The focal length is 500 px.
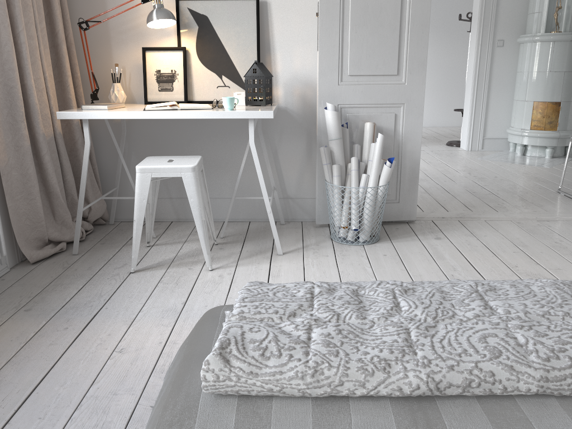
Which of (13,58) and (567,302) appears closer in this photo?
(567,302)

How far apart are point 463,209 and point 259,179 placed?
1.75 meters

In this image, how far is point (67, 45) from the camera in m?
2.94

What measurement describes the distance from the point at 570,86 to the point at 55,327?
5.55 meters

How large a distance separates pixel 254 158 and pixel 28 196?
1.18 metres

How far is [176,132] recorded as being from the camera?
125 inches

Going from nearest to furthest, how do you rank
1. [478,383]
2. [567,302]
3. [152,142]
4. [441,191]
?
[478,383]
[567,302]
[152,142]
[441,191]

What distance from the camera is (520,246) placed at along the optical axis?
283 cm

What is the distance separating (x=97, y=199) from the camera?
289 centimetres

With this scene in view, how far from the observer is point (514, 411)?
24.3 inches

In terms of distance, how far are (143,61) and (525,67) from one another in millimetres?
4440

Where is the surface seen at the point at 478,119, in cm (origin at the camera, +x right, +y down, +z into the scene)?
(236, -114, 608)

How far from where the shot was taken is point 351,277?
7.91 ft

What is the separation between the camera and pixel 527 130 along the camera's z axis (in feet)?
18.5

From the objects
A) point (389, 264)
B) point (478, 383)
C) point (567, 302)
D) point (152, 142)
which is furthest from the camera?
point (152, 142)

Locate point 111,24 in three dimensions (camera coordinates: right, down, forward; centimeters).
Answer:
(-106, -114, 301)

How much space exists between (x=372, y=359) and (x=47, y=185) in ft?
8.00

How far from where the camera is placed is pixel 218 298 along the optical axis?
219cm

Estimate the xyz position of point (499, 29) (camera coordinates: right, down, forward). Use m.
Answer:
(2.50, -2.15, 5.80)

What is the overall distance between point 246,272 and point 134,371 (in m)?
0.90

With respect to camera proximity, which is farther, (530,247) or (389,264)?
(530,247)

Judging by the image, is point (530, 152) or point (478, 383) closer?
point (478, 383)

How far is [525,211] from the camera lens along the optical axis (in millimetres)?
3530
